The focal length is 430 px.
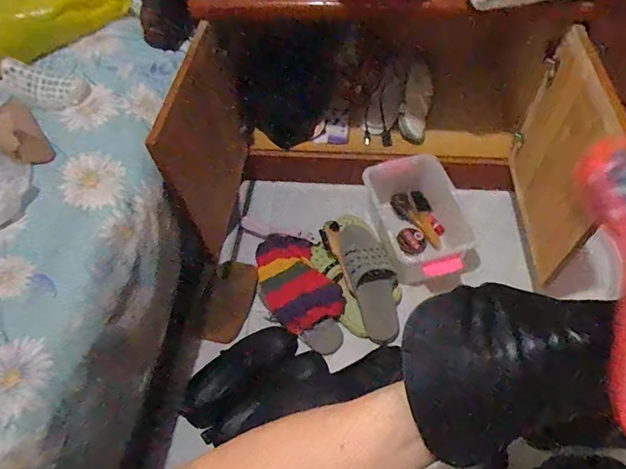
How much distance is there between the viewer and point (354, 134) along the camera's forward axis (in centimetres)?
113.3

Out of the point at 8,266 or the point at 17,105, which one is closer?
the point at 8,266

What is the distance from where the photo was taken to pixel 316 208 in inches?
47.54

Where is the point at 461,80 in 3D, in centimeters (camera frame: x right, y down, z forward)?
(35.4, -36.7, 102.5)

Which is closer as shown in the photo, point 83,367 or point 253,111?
point 83,367

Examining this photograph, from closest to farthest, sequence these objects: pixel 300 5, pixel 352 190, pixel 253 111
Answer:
pixel 300 5 < pixel 253 111 < pixel 352 190

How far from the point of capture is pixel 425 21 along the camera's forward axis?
97.6 centimetres

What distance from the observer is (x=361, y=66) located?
3.505 feet

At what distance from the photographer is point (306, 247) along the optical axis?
1026 mm

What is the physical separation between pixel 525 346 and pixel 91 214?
64.4cm

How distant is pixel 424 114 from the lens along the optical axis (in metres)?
1.083

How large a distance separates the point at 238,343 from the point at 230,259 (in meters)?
0.238

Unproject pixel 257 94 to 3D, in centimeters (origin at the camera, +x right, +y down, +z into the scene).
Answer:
(-13.0, -32.6, 100.7)

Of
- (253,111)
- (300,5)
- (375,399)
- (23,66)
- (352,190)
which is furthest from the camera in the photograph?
(352,190)

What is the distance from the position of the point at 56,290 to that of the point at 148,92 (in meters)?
0.445

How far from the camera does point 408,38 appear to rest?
3.315 ft

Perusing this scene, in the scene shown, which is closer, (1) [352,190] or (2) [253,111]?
(2) [253,111]

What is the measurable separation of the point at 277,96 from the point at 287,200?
0.883ft

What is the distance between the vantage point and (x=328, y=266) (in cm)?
100.3

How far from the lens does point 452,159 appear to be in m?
1.088

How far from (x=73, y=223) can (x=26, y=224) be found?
6.3 centimetres

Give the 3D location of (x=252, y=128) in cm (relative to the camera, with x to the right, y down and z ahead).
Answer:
(-14.8, -25.7, 105.1)

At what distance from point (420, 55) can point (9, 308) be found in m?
0.954
